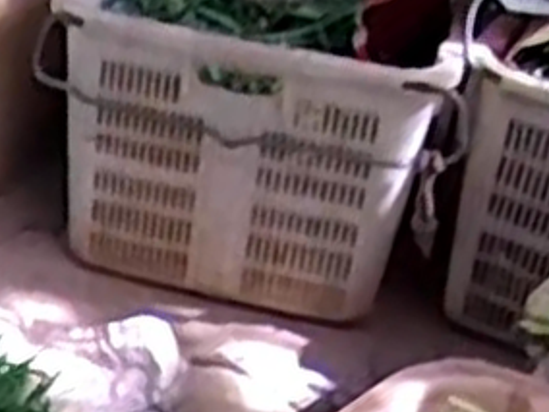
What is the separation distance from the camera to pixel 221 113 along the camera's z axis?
1.558m

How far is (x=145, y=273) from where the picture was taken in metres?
1.699

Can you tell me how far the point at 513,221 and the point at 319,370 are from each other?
0.277 m

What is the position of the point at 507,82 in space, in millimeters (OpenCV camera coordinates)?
(248, -131, 1534)

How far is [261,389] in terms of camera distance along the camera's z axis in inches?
61.99

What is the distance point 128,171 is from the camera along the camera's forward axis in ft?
5.343

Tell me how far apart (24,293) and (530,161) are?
2.001ft

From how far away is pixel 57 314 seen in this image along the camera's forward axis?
1.631 meters

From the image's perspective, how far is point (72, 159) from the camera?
1658 mm

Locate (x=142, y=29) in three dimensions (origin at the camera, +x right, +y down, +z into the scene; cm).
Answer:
(-14.5, -19.2, 152.1)

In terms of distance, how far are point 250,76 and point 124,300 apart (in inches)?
13.07

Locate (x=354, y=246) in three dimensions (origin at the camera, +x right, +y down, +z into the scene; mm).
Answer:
(93, 48, 1634)

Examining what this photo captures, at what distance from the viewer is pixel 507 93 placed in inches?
60.89

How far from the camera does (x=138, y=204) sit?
1.657 meters

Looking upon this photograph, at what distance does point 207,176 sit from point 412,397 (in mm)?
667

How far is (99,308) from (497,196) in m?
0.481

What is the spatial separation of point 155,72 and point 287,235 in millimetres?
248

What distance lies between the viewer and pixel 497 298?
5.416ft
